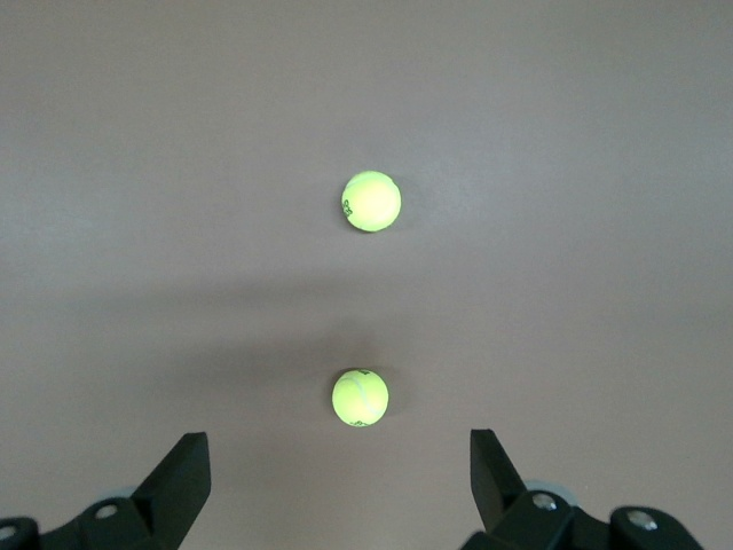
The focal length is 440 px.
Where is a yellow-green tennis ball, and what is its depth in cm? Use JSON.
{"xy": [370, 199], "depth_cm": 48.4}
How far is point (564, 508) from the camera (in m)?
0.10
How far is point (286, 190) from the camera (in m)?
0.54
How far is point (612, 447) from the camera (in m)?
0.57
